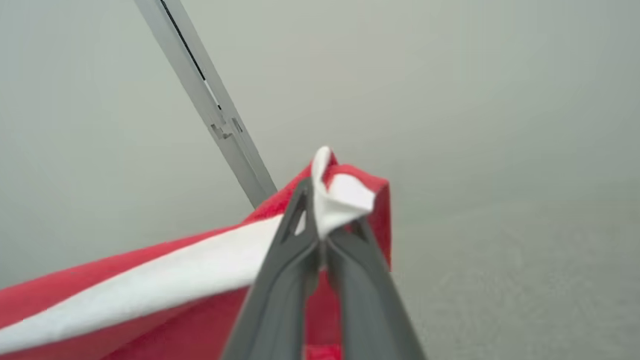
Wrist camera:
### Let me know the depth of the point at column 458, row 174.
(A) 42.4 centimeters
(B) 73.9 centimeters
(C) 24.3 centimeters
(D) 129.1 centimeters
B

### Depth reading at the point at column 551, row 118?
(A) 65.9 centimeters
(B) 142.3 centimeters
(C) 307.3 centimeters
A

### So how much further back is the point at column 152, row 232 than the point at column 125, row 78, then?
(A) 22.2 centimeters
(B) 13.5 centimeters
A

